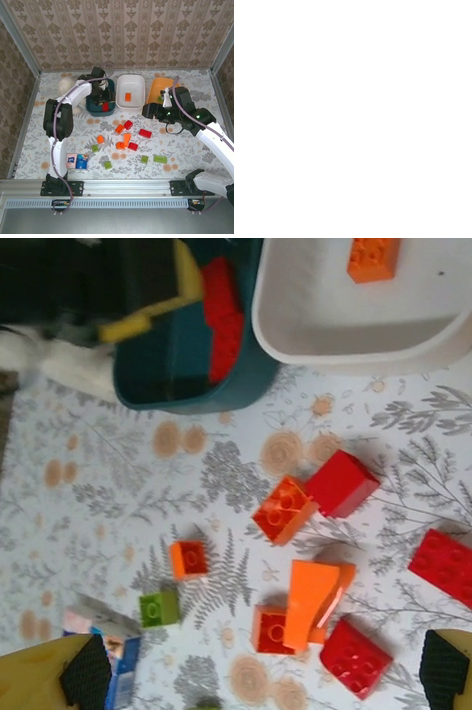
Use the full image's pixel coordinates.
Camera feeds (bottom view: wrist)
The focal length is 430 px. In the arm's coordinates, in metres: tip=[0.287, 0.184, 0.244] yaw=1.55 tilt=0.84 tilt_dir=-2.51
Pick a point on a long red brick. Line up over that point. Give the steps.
Long red brick: pixel (468, 574)
Spot straight below the gripper: (455, 597)
Offset right in the image ≈ 0.009 m
Offset up in the image ≈ 0.014 m
Image right, in the arm's axes = (cos(yaw), sin(yaw)) = (cos(1.55), sin(1.55)) = (0.021, 1.000)
Image up, in the arm's axes = (-sin(yaw), cos(yaw)) = (-1.000, 0.021)
Move = offset right × image right + offset up × image up = 0.009 × (0.021, 1.000) + 0.014 × (-1.000, 0.021) = (-0.014, 0.009) m
Goal = tip + move = (0.287, 0.184) + (-0.014, 0.009) = (0.273, 0.193) m
Distance to move = √((-0.014)² + 0.009²) = 0.017 m
Lined up before the move (within 0.02 m)? 0.017 < 0.02, so yes
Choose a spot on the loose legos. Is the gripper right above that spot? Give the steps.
Loose legos: pixel (315, 599)
Spot straight below the gripper: (455, 597)
Offset right in the image ≈ -0.091 m
Offset up in the image ≈ -0.002 m
Image right, in the arm's axes = (cos(yaw), sin(yaw)) = (cos(1.55), sin(1.55)) = (0.021, 1.000)
Image up, in the arm's axes = (-sin(yaw), cos(yaw)) = (-1.000, 0.021)
Move = offset right × image right + offset up × image up = -0.091 × (0.021, 1.000) + (-0.002) × (-1.000, 0.021) = (0.000, -0.091) m
Goal = tip + move = (0.287, 0.184) + (0.000, -0.091) = (0.287, 0.093) m
Distance to move = √(0.000² + (-0.091)²) = 0.091 m
Lined up (within 0.02 m)? 0.091 ≥ 0.02, so no
